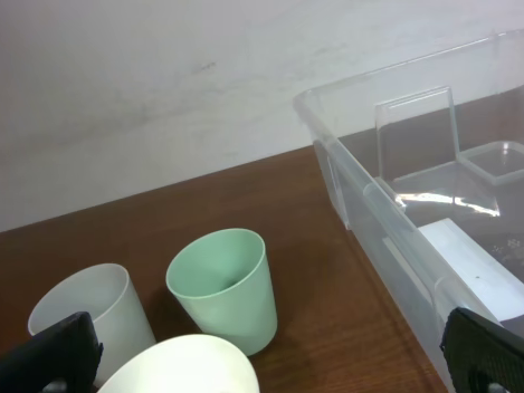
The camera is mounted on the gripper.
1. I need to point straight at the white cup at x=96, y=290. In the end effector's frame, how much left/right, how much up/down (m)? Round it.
Left 0.16 m, down 0.14 m.
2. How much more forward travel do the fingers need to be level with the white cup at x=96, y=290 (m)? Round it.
0.18 m.
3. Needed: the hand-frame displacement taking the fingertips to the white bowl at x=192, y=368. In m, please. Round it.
Left 0.06 m, down 0.16 m, forward 0.11 m.
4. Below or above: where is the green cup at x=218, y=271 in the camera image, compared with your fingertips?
Above.
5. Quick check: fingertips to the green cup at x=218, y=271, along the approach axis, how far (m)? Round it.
0.19 m.
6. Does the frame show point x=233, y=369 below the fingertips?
Yes.
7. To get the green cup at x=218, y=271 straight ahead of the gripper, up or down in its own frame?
Down.
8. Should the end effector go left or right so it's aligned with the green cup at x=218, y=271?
Left.
